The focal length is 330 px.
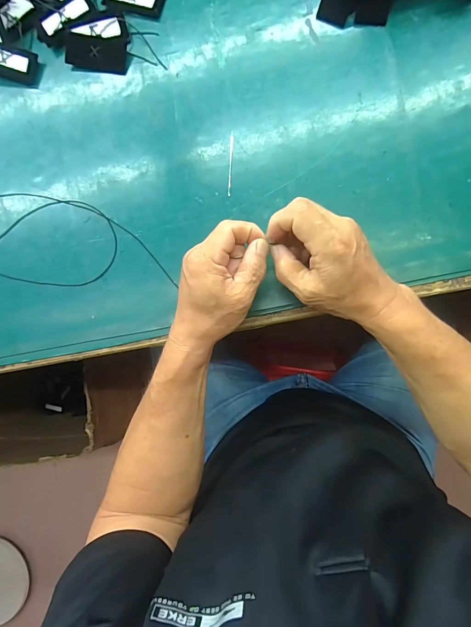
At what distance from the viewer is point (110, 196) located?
38.8 centimetres

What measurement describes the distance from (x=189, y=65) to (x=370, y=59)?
0.20 meters

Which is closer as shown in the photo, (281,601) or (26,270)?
(281,601)

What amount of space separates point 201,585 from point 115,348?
0.792 ft

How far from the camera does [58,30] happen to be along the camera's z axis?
0.39 meters

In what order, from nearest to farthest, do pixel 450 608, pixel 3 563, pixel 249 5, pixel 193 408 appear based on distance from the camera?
pixel 450 608 → pixel 193 408 → pixel 249 5 → pixel 3 563

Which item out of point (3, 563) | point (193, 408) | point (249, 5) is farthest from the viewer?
point (3, 563)

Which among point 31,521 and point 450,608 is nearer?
point 450,608

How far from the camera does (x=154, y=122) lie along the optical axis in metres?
0.38

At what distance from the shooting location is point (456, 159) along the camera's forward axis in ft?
1.13

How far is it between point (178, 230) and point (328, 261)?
18.3 centimetres

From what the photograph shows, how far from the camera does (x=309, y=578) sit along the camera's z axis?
201mm

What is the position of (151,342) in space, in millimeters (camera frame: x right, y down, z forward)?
(-94, 32, 374)

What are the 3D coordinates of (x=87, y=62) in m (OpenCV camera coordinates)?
(-0.173, -0.296, 0.393)

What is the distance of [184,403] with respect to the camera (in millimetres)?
328

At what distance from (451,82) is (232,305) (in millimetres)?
331

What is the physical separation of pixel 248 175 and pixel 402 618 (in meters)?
0.37

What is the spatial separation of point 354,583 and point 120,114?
480mm

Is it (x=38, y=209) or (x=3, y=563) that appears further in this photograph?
(x=3, y=563)

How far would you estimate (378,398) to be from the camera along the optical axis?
1.774 feet

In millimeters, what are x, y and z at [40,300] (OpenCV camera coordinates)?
(-229, -15, 394)

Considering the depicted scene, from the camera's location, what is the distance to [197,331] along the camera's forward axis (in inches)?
11.96

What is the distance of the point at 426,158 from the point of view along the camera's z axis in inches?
13.62
